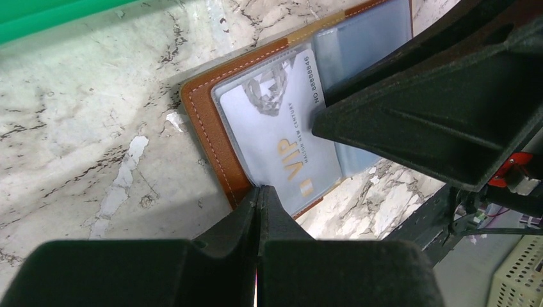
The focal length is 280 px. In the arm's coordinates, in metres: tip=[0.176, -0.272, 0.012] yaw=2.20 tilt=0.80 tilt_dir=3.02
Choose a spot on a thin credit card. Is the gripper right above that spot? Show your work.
Thin credit card: at (274, 102)
Going straight down, the gripper lands at: (255, 187)
Offset right in the image ~ 0.005 m
Offset up in the image ~ 0.049 m
Image right, in the arm's axes = (cos(yaw), sin(yaw)) = (cos(2.20), sin(2.20)) = (-0.589, 0.808)
Image up, in the arm's axes = (-sin(yaw), cos(yaw)) = (-0.808, -0.589)
Move = offset right * image right + offset up * image up = 0.005 * (-0.589, 0.808) + 0.049 * (-0.808, -0.589) = (-0.043, -0.025) m
New position = tip + move = (0.176, -0.272) + (-0.043, -0.025) = (0.133, -0.297) m
Distance to move = sqrt((-0.043)**2 + (-0.025)**2) = 0.050 m
Lined up (within 0.02 m)? 0.050 >= 0.02, so no
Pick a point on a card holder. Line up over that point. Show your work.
Card holder: at (336, 43)
Going straight down, the gripper lands at: (255, 187)
Offset right in the image ~ 0.043 m
Offset up in the image ~ 0.075 m
Image right, in the arm's axes = (cos(yaw), sin(yaw)) = (cos(2.20), sin(2.20)) = (-0.589, 0.808)
Image up, in the arm's axes = (-sin(yaw), cos(yaw)) = (-0.808, -0.589)
Move = offset right * image right + offset up * image up = 0.043 * (-0.589, 0.808) + 0.075 * (-0.808, -0.589) = (-0.086, -0.009) m
New position = tip + move = (0.176, -0.272) + (-0.086, -0.009) = (0.090, -0.281) m
Distance to move = sqrt((-0.086)**2 + (-0.009)**2) = 0.086 m
Lined up to begin with (within 0.02 m)? 0.086 >= 0.02, so no
